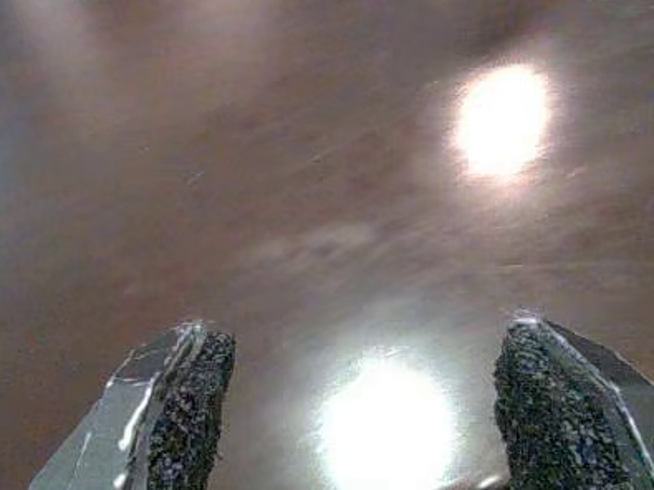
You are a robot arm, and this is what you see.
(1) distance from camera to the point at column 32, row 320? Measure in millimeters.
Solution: ~262 millimeters
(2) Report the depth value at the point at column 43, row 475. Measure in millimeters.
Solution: ~71 millimeters
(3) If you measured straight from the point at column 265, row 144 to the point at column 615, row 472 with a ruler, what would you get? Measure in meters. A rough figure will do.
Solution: ~0.27 meters
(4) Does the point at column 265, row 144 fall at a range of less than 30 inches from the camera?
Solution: Yes
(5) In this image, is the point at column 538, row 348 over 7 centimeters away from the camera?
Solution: Yes
